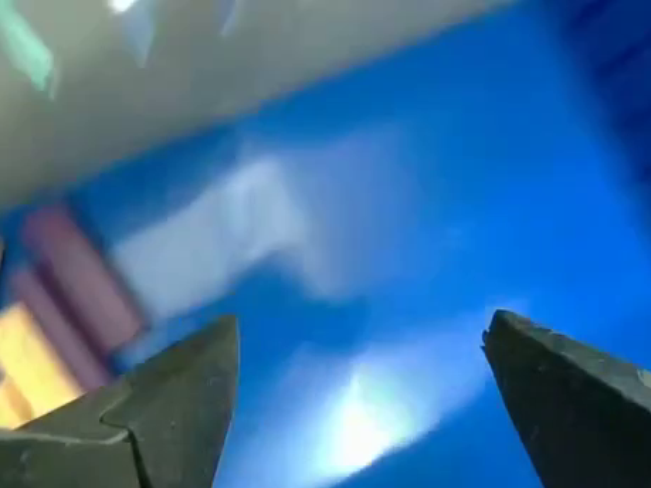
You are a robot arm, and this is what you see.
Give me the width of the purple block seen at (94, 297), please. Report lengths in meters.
~0.026 meters.
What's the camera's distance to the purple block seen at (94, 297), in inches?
~8.7 inches.
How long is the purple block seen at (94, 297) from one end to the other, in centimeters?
~7.5 centimeters.
